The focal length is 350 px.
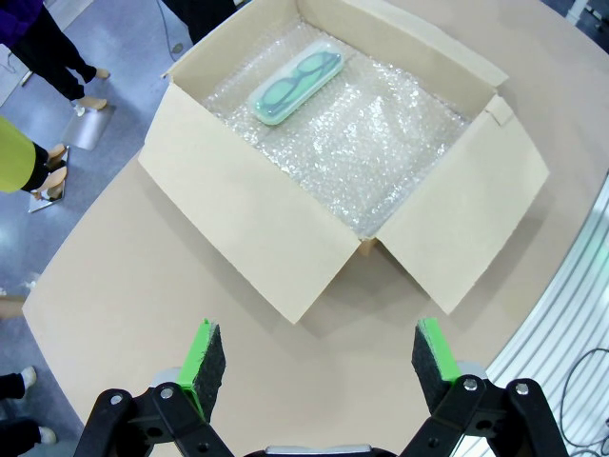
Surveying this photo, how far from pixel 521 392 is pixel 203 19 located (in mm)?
1345

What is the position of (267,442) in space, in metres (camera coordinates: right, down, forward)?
(-0.047, 0.270, 0.389)

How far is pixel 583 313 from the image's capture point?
36.3cm

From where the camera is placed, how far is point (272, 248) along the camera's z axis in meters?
0.378

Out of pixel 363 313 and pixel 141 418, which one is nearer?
pixel 141 418

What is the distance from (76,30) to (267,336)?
3.110m

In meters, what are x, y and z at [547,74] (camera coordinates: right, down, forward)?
(0.428, -0.279, 0.452)

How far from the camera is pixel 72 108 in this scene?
6.028 ft

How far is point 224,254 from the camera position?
411 millimetres

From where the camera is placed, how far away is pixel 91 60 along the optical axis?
6.266 ft

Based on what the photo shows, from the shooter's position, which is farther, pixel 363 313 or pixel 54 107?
pixel 54 107

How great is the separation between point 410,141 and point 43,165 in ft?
6.246

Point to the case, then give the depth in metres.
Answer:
[297, 86], 0.463 metres

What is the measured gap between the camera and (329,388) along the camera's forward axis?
0.397 metres

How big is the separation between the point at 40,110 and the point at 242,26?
2.456m

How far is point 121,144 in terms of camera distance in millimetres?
1643

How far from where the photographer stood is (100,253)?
48.6 centimetres

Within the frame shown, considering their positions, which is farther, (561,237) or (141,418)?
(561,237)
